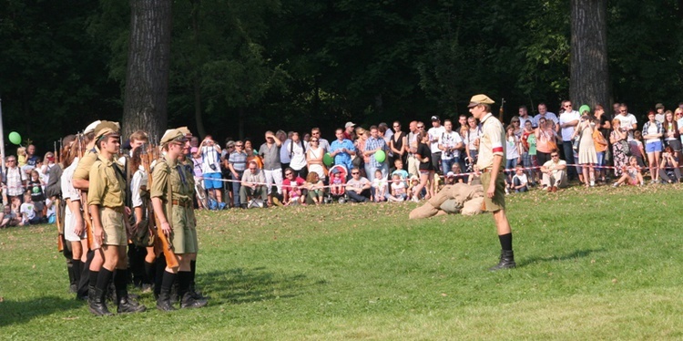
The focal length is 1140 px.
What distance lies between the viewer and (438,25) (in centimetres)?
3884

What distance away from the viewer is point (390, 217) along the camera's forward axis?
71.3ft

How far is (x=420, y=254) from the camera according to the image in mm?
16703

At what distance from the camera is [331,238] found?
1909 centimetres

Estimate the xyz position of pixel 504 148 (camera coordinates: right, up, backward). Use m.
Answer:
(1.99, 0.27, -13.91)

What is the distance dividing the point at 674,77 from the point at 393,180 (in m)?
13.8

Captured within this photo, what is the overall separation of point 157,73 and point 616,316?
59.7ft

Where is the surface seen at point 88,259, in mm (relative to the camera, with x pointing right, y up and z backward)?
(-2906, -1021, -13102)

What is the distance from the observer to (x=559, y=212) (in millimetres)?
19609

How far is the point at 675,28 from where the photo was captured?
36.2 meters

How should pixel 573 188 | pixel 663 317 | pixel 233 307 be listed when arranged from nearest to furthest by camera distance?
pixel 663 317, pixel 233 307, pixel 573 188

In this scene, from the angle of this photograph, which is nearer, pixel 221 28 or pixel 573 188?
pixel 573 188

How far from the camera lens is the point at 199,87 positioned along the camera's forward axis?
124 ft

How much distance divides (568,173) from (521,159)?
1.24 m

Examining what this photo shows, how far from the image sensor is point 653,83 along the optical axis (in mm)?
35812

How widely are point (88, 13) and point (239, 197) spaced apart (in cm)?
1610

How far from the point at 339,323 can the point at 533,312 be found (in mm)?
1841

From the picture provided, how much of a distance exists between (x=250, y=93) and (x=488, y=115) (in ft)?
78.9

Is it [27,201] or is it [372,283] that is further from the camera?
[27,201]

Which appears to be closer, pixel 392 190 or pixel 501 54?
pixel 392 190

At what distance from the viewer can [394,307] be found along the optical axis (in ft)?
38.7

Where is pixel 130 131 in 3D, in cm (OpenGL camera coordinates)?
(-491, 90, -2653)

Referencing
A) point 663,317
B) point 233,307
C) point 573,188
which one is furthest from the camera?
point 573,188
